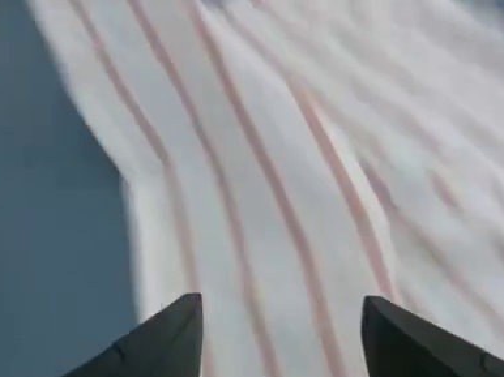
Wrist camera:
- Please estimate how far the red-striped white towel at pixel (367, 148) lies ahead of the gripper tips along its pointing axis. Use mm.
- About 185 mm along the axis.
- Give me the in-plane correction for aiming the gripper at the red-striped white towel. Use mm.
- Move the gripper 69 mm to the right and 12 mm up.
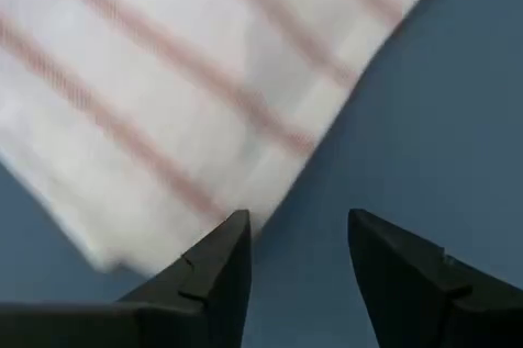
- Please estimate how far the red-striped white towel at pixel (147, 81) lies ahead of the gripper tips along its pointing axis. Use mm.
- About 36 mm along the axis.
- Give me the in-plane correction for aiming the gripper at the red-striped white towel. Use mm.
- Move the gripper 53 mm to the left and 40 mm up.
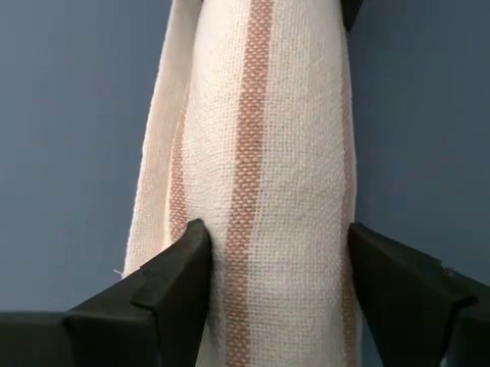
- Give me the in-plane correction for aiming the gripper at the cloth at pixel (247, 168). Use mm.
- Move the gripper 10 mm to the left and 26 mm up.
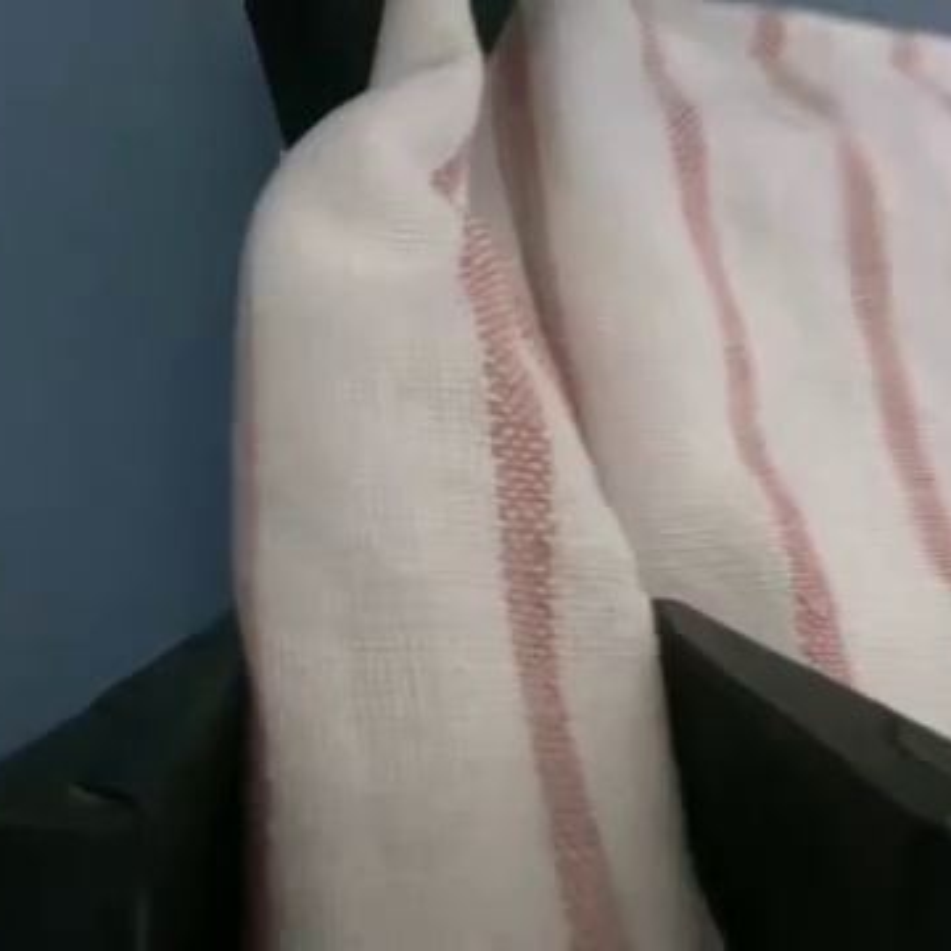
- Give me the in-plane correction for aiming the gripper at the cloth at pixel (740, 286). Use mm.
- Move the gripper 50 mm to the right and 35 mm up.
